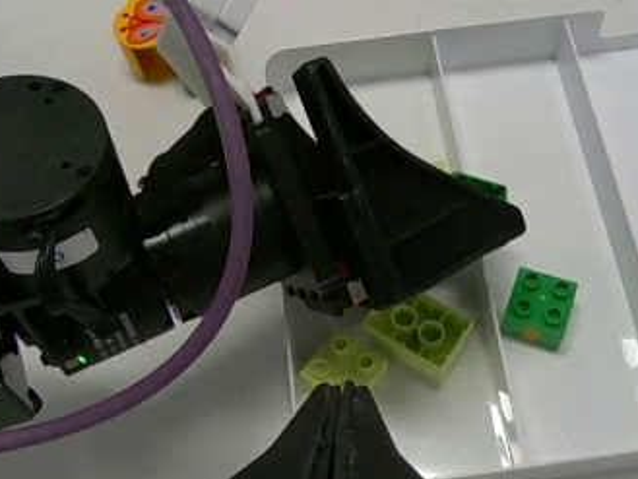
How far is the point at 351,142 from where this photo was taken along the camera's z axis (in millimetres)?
305

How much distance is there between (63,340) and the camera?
0.960 feet

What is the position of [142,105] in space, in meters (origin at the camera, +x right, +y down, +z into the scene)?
(-0.110, -0.083, 0.498)

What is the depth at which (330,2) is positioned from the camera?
0.53 m

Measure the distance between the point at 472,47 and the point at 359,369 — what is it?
22.0 centimetres

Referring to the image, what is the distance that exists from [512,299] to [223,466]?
170mm

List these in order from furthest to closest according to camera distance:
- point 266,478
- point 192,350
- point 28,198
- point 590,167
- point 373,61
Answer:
point 373,61 > point 590,167 > point 192,350 > point 28,198 > point 266,478

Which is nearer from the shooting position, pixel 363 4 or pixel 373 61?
pixel 373 61

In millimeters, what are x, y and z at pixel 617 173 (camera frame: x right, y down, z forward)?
(174, -38, 436)

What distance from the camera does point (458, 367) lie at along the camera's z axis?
0.39 metres

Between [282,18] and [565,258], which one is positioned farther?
[282,18]

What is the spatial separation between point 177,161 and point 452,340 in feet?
0.54

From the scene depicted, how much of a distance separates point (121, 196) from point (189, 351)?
57 mm

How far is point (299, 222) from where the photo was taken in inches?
11.18

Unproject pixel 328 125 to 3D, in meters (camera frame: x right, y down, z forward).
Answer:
(0.004, -0.042, 0.292)

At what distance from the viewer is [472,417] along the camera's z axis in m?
0.37

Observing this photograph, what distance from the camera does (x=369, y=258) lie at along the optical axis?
29.2 cm

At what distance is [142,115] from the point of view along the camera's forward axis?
495 millimetres

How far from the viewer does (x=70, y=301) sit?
0.27m

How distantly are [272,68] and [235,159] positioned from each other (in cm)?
21.3

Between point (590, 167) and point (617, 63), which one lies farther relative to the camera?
point (617, 63)

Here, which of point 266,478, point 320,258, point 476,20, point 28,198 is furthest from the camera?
point 476,20

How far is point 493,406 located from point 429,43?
221mm
